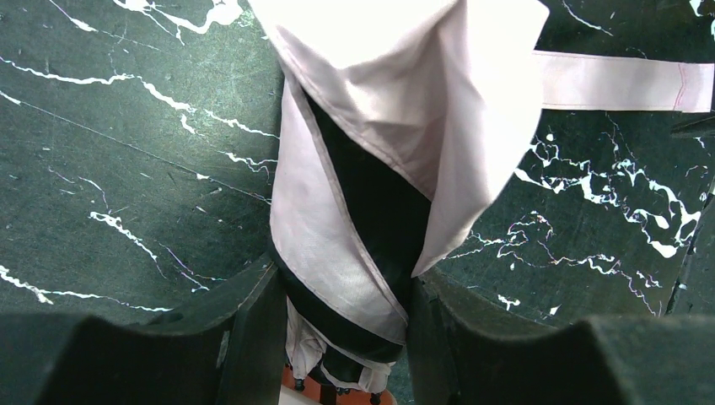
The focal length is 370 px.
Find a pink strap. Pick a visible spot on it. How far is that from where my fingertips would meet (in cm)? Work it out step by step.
Where the fingertips would meet: pixel (345, 249), depth ≈ 14.9 cm
Pink strap: pixel (615, 80), depth ≈ 20.7 cm
Forward = object depth − fingertip depth = 20.7 − 14.9 = 5.8 cm
Right of the fingertips ≈ 15.5 cm
Down from the fingertips ≈ -9.0 cm
Distance = √(forward² + right² + down²) = √(5.8² + 15.5² + (-9.0)²) = 18.8 cm
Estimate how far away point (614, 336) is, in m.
0.03
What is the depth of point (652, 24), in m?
0.21
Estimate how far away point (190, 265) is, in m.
0.14
